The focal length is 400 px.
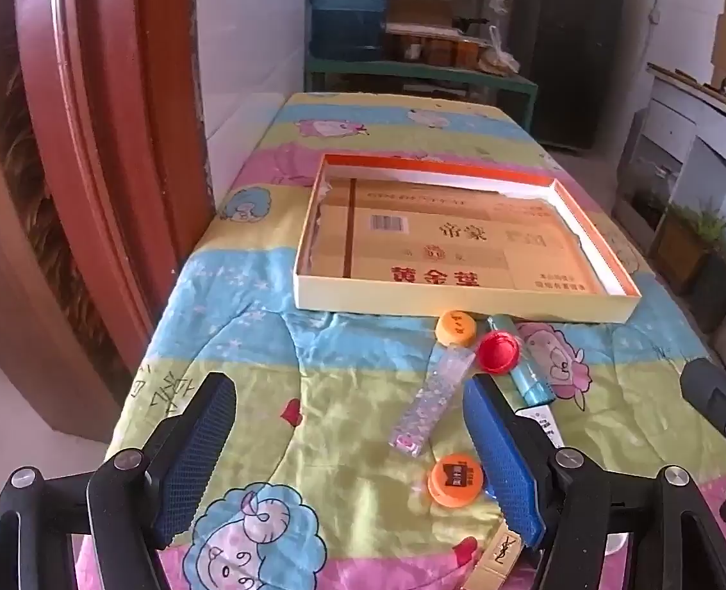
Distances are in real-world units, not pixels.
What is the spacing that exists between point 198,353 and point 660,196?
1.785 metres

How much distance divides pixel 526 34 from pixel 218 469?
2447 millimetres

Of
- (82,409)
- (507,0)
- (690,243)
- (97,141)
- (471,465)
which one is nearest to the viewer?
(471,465)

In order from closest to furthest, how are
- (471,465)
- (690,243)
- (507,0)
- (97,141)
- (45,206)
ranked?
(471,465)
(97,141)
(45,206)
(690,243)
(507,0)

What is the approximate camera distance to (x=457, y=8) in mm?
1944

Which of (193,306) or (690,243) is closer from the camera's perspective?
(193,306)

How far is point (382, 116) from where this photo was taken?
2.229ft

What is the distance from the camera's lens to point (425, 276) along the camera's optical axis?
33.0 cm

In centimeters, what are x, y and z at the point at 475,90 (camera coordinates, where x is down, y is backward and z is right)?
(-120.1, -205.6, 67.9)

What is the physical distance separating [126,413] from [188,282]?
129mm

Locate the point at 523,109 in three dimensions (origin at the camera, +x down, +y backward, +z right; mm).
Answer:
(-657, -1223, 583)

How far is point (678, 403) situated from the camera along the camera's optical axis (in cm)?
23.9

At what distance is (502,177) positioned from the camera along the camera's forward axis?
451 millimetres

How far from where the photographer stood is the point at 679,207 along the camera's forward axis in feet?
3.797

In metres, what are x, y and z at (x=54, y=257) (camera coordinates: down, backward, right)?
(-0.038, -0.350, -0.351)

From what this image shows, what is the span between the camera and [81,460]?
2.078 ft

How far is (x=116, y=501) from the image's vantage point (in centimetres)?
5.7

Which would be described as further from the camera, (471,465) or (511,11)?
(511,11)

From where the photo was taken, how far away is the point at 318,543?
17.3 cm

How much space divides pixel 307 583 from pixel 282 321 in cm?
18.2

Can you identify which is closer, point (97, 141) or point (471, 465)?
point (471, 465)

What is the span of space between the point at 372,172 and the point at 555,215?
227 millimetres

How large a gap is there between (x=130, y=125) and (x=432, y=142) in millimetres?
460
